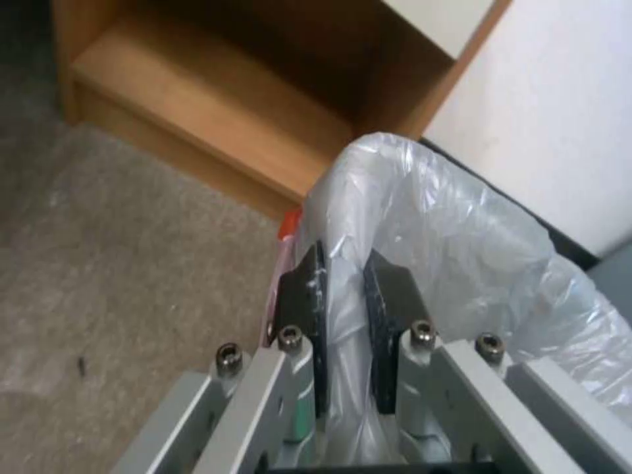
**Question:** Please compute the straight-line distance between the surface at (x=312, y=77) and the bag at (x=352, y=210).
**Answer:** About 489 mm

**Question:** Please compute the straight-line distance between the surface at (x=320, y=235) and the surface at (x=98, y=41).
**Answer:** About 412 mm

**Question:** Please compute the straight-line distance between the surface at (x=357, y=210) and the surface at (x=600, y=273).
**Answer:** About 664 mm

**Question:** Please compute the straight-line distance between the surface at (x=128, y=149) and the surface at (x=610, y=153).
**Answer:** About 693 mm

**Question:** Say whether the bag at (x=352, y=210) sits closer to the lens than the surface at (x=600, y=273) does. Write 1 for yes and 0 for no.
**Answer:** 1

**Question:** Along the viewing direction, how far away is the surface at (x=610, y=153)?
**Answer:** About 479 mm

